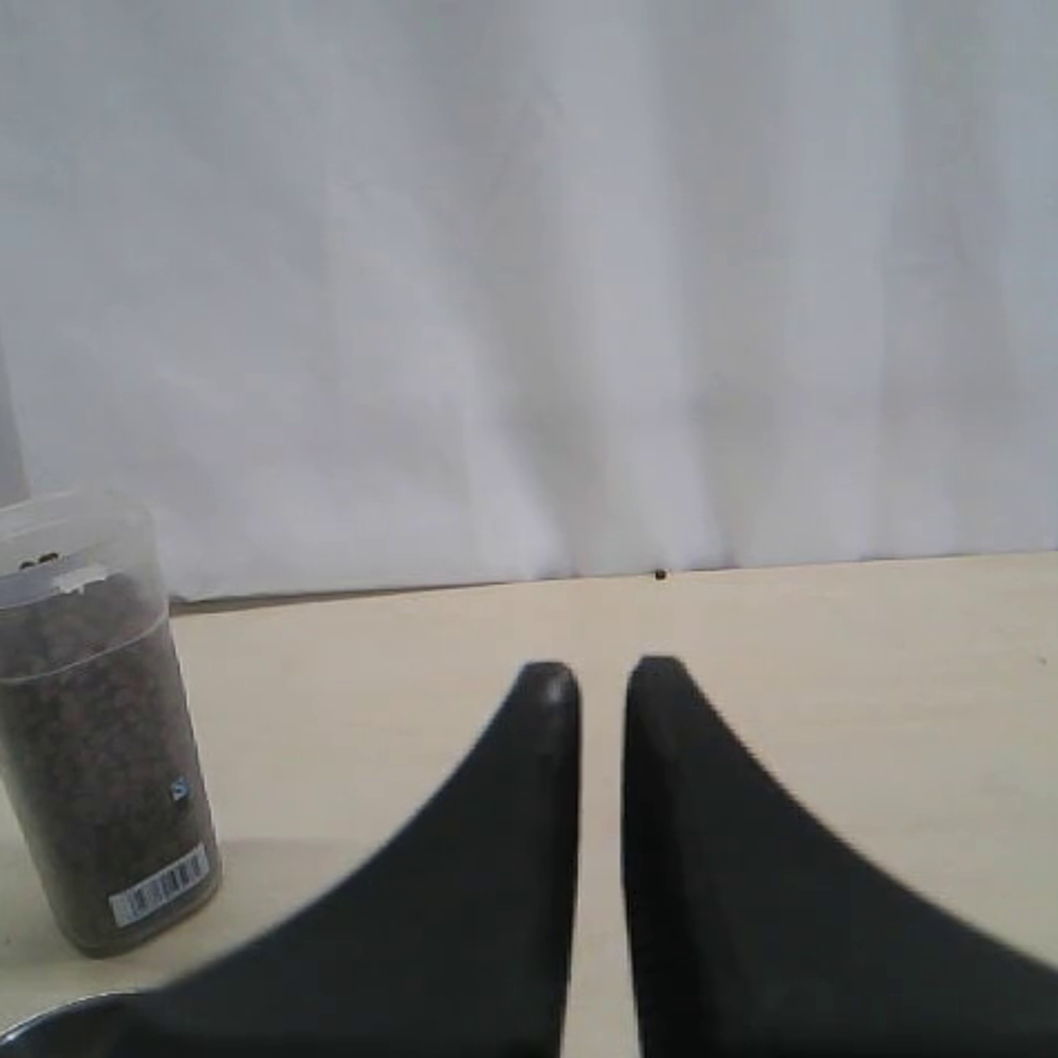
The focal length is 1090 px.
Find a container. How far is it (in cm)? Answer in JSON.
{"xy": [78, 712], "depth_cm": 40.2}
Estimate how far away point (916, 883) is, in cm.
43.6
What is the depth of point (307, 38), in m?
0.61
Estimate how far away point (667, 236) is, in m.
0.65
